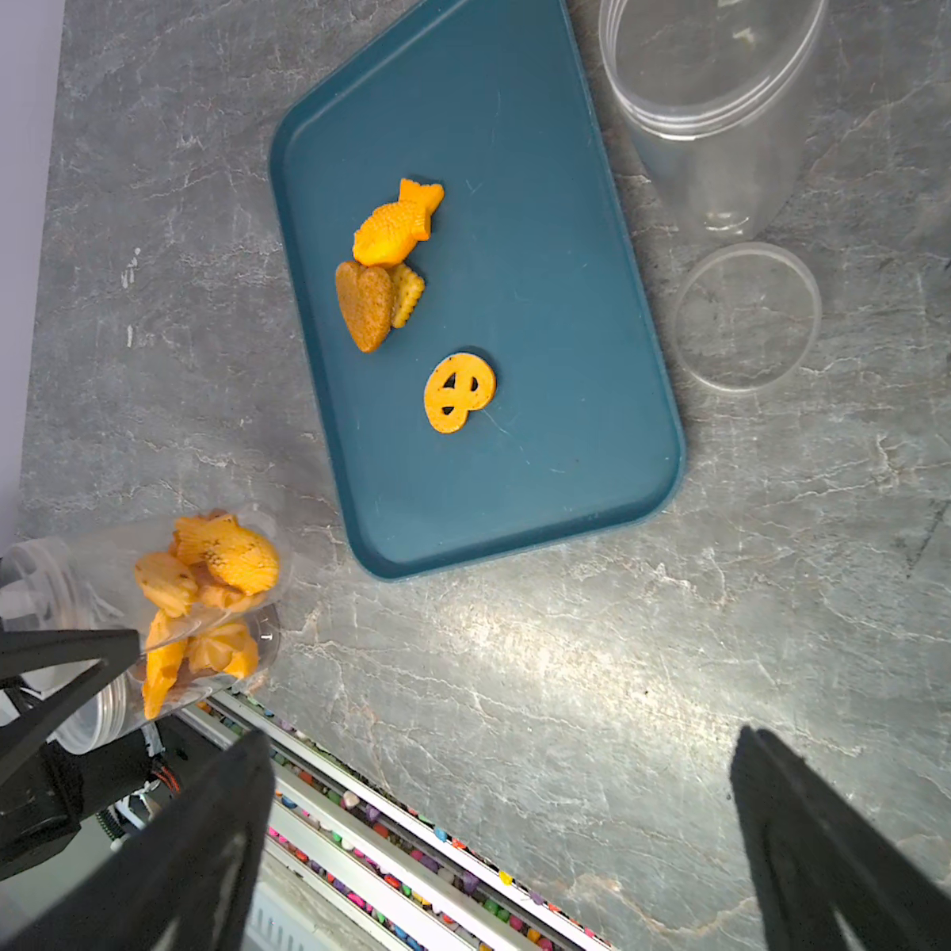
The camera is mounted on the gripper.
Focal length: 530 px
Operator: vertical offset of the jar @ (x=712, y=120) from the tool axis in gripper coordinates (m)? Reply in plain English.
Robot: For the arm to point straight at the jar @ (x=712, y=120), its up/down shift in the end effector's frame is 0.102 meters up.
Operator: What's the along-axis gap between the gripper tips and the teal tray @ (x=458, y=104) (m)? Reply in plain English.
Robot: The along-axis distance from the fingertips to the teal tray @ (x=458, y=104) works out to 0.312 meters.
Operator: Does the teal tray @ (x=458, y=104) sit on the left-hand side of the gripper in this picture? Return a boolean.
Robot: true
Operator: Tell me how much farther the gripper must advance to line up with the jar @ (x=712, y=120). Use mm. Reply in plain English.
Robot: The fingertips would come level with the jar @ (x=712, y=120) after a forward move of 125 millimeters.
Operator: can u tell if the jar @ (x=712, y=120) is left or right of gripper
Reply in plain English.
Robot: To center on the jar @ (x=712, y=120), the arm must translate right.
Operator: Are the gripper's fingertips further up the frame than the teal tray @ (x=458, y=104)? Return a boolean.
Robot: False.
